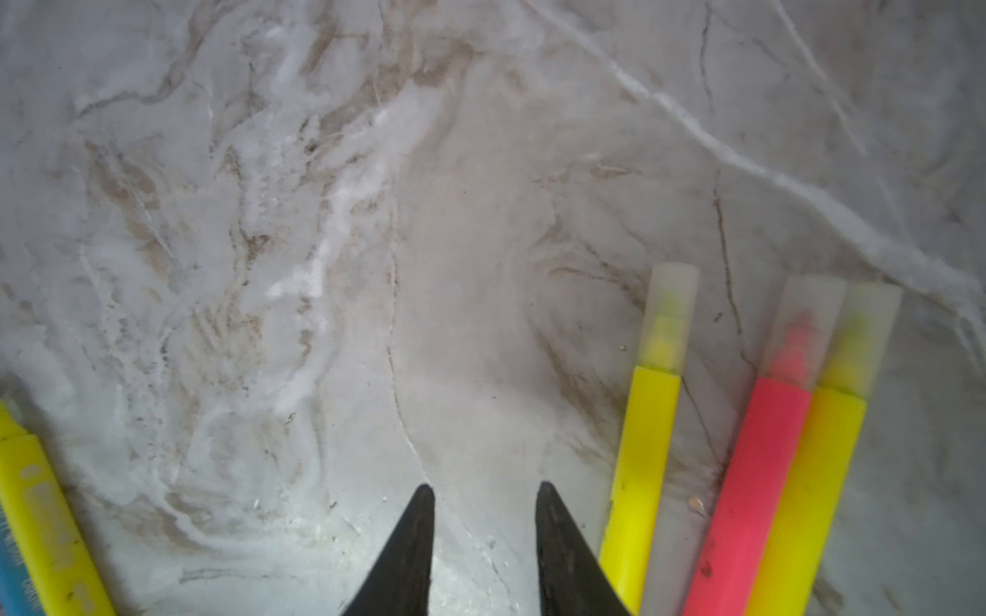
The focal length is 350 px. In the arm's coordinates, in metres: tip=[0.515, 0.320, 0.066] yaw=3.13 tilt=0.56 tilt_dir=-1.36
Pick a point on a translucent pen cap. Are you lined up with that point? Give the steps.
Translucent pen cap: pixel (672, 289)
Going straight down, the gripper lands at: (496, 450)
Gap right in the image ≈ 0.067 m
Gap up in the image ≈ 0.058 m
Image right, in the arm's axes = (cos(yaw), sin(yaw)) = (cos(3.13), sin(3.13)) = (-1.000, 0.012)
Image up, in the arm's axes = (-sin(yaw), cos(yaw)) = (-0.012, -1.000)
Move = gap right · image right + gap up · image up = 0.067 · (-1.000, 0.012) + 0.058 · (-0.012, -1.000) = (-0.068, -0.057) m
Target = tip + move = (0.515, 0.320) + (-0.068, -0.057) = (0.447, 0.263) m
Distance to move = √((-0.068)² + (-0.057)²) = 0.089 m
Lined up (within 0.02 m)? 0.089 ≥ 0.02, so no
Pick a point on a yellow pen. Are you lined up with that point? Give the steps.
Yellow pen: pixel (655, 383)
Going straight down, the gripper lands at: (496, 450)
Gap right in the image ≈ 0.058 m
Gap up in the image ≈ 0.026 m
Image right, in the arm's axes = (cos(yaw), sin(yaw)) = (cos(3.13), sin(3.13)) = (-1.000, 0.012)
Image up, in the arm's axes = (-sin(yaw), cos(yaw)) = (-0.012, -1.000)
Move = gap right · image right + gap up · image up = 0.058 · (-1.000, 0.012) + 0.026 · (-0.012, -1.000) = (-0.058, -0.025) m
Target = tip + move = (0.515, 0.320) + (-0.058, -0.025) = (0.457, 0.295) m
Distance to move = √((-0.058)² + (-0.025)²) = 0.063 m
Lined up (within 0.02 m)? 0.063 ≥ 0.02, so no
